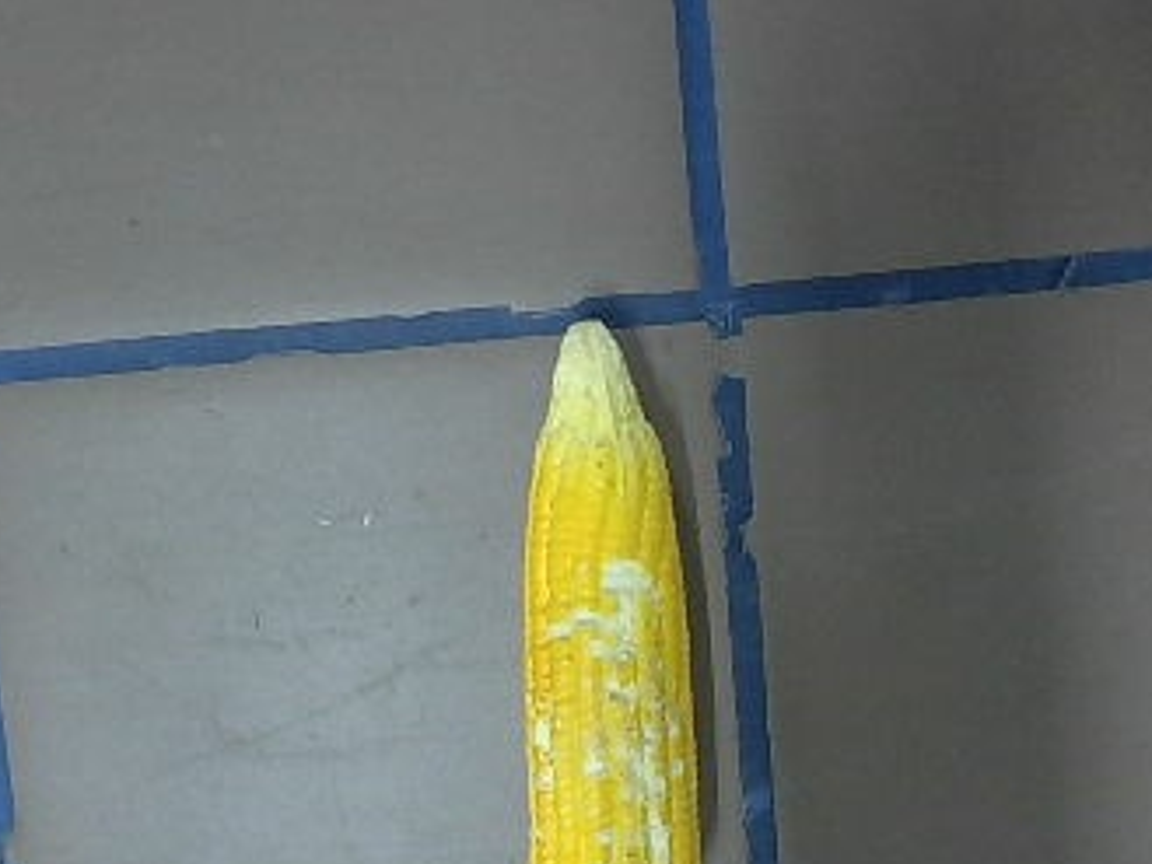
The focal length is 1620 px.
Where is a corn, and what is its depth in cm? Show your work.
Position in the image: (604, 575)
Edge pixels: (527, 644), (688, 639)
Apparent size = sqrt((688 - 527)^2 + (644 - 639)^2) = 161 px
Real size: about 4.6 cm
Distance = focal length * real size / apparent size = 1620 * 4.6 / 161 = 46.3 cm
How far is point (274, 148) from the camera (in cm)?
47.7
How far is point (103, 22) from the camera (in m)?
0.473
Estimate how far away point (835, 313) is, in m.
0.480
